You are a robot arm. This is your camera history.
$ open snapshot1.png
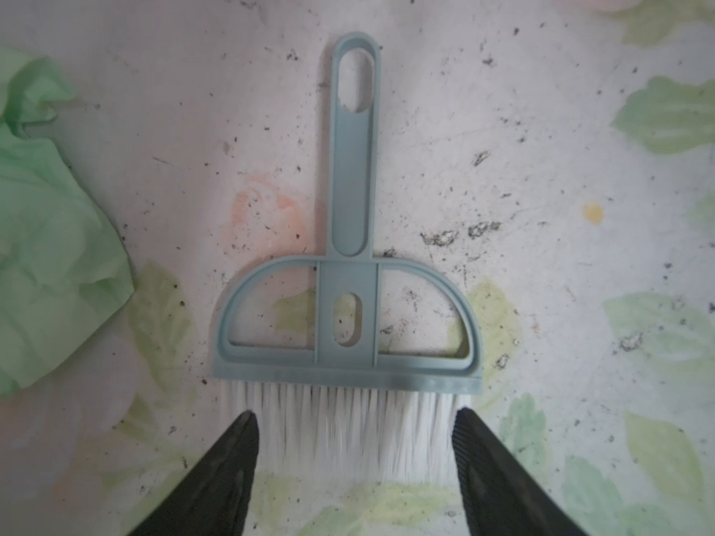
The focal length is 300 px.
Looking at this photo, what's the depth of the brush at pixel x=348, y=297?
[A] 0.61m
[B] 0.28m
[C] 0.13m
[C]
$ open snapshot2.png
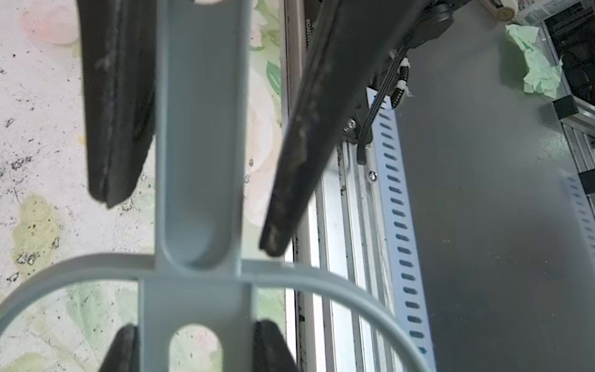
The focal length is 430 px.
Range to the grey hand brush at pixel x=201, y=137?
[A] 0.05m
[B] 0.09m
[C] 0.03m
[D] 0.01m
[B]
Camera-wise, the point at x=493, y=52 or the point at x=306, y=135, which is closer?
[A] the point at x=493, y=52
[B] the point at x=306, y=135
[B]
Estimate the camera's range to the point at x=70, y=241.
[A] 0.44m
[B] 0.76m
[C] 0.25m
[C]
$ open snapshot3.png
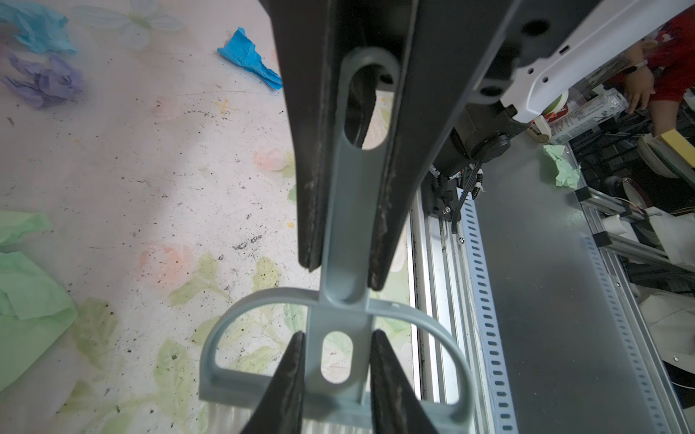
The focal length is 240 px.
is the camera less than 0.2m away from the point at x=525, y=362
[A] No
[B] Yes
[A]
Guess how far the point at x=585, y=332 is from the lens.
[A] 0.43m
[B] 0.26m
[A]
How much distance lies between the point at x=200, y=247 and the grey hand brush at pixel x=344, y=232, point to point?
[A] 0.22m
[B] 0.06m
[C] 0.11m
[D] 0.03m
[A]
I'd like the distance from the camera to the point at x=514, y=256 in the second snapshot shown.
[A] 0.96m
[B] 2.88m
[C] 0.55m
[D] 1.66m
[C]
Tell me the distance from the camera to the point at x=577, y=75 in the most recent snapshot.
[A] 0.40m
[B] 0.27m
[B]
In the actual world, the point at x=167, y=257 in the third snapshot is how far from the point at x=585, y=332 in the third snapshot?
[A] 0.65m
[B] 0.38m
[A]
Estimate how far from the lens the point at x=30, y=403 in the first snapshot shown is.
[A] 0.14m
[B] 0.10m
[A]
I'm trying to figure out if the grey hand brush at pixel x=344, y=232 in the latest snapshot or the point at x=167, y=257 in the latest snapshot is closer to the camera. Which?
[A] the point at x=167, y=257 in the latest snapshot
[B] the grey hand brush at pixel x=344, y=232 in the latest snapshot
[B]
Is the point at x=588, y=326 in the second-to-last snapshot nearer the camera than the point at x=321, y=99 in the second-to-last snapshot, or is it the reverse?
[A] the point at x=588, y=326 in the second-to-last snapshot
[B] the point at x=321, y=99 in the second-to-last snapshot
[B]
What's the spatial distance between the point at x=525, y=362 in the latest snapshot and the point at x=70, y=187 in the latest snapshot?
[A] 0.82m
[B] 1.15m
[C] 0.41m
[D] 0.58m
[D]
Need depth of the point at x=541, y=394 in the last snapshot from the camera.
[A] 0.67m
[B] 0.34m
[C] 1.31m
[B]
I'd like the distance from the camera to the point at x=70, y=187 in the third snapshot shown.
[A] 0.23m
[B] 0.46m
[A]
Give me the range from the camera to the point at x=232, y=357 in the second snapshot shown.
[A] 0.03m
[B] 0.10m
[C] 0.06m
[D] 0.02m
[B]
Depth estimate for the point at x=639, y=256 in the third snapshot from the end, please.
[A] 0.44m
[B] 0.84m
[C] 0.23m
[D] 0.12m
[D]
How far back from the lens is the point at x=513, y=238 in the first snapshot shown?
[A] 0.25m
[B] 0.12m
[B]
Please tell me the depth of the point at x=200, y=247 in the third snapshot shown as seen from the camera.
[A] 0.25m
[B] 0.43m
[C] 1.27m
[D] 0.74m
[A]
